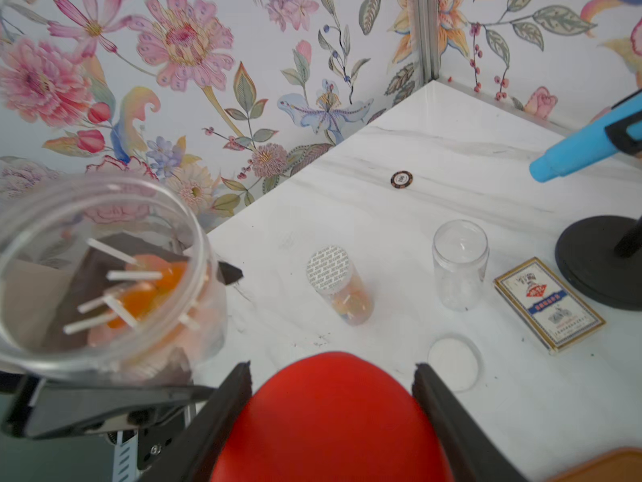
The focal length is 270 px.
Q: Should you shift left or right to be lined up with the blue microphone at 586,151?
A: right
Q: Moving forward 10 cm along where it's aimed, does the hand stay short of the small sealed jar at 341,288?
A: yes
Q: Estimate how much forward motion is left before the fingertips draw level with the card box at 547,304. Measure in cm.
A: 17.8
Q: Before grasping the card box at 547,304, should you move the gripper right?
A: yes
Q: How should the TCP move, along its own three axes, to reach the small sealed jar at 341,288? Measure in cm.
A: right by 0.8, then down by 10.0, then forward by 18.2
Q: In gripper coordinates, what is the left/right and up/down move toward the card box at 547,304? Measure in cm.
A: right by 24.2, then down by 11.8
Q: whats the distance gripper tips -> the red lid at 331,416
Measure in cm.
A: 1.9
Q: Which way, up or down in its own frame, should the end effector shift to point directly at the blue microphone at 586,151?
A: up
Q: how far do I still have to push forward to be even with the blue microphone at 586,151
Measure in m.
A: 0.179
